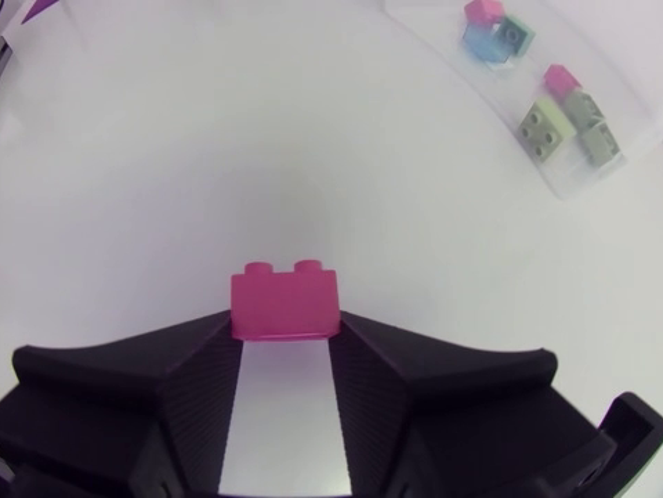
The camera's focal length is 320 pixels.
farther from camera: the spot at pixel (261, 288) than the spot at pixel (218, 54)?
no

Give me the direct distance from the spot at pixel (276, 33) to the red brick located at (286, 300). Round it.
approx. 21 cm

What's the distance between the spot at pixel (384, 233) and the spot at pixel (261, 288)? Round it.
approx. 7 cm

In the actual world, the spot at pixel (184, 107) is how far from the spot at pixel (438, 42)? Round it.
approx. 21 cm

